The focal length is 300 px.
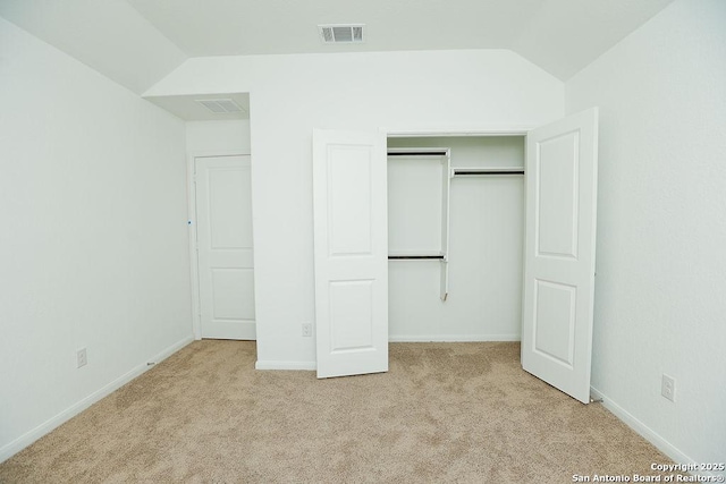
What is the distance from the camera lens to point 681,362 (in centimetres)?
156

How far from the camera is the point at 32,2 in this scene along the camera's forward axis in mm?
1648

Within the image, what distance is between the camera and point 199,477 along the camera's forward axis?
148 centimetres

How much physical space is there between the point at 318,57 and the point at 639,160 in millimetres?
2371

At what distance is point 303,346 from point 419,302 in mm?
1305

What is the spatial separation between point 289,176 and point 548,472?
8.23 feet

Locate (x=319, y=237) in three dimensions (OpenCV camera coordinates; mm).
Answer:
(-344, -36, 2400)

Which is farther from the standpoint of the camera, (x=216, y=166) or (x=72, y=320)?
(x=216, y=166)

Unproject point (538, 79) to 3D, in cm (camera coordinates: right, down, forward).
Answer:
(143, -132, 249)

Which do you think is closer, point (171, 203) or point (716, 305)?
point (716, 305)

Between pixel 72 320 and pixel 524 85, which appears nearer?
pixel 72 320

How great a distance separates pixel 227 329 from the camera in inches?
131

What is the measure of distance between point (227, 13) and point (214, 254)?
2.21 metres

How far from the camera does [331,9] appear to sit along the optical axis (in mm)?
2045

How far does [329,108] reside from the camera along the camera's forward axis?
8.31ft

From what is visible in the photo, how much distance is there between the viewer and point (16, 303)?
5.58 feet

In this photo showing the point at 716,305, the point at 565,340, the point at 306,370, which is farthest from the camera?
the point at 306,370

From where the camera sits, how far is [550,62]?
93.1 inches

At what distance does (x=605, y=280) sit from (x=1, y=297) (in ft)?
11.8

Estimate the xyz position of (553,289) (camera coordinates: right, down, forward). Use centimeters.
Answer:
(141, 35, 225)

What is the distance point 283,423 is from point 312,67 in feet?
8.71

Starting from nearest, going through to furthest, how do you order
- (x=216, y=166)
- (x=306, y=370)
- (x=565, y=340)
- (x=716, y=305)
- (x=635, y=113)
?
1. (x=716, y=305)
2. (x=635, y=113)
3. (x=565, y=340)
4. (x=306, y=370)
5. (x=216, y=166)

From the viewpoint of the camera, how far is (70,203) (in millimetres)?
2029
